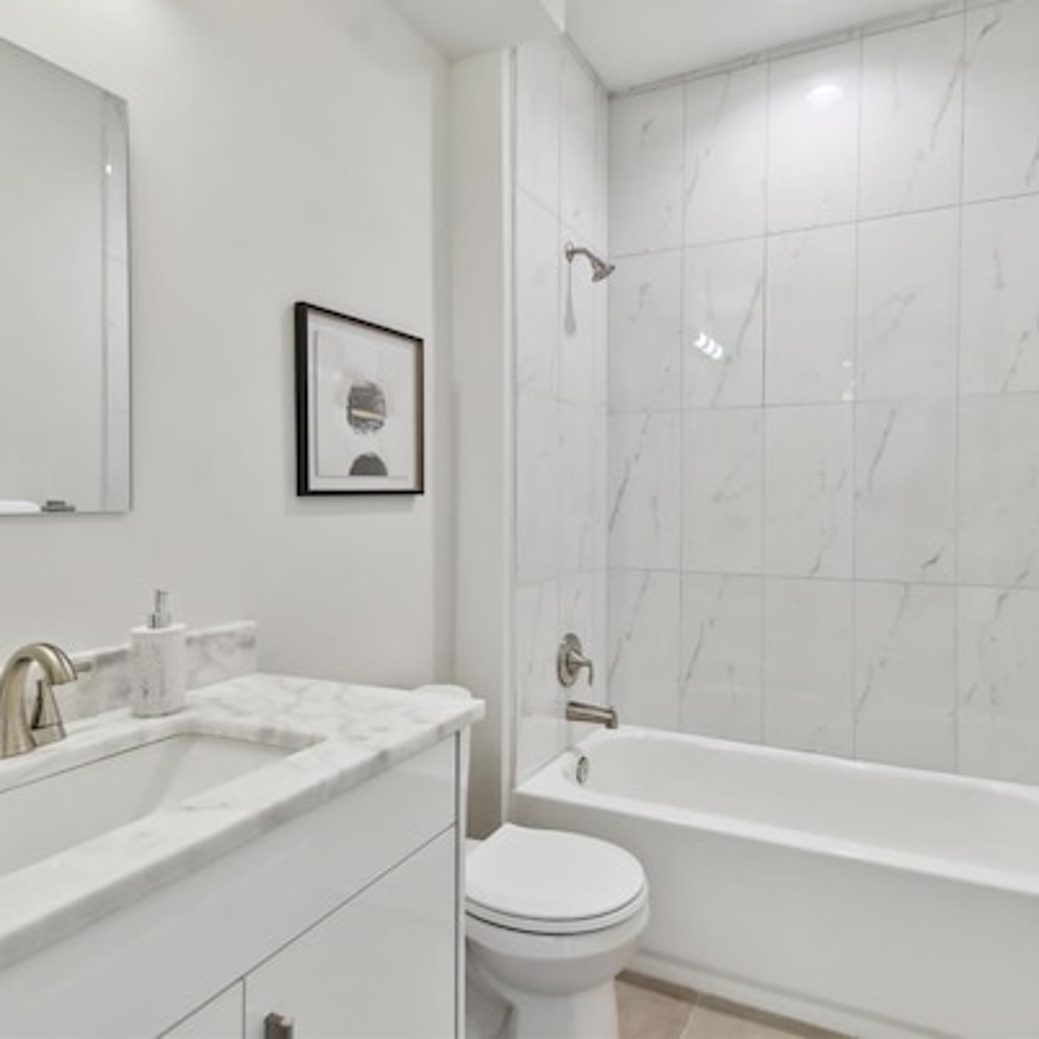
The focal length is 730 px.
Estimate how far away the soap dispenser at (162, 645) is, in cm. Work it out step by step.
Opposite edges: (158, 589), (158, 717)
Actual size ≈ 20.1 cm
Apparent size = 717 - 589 = 128 px
Depth = focal length × actual size / apparent size = 730 × 20.1 / 128 = 114.6 cm
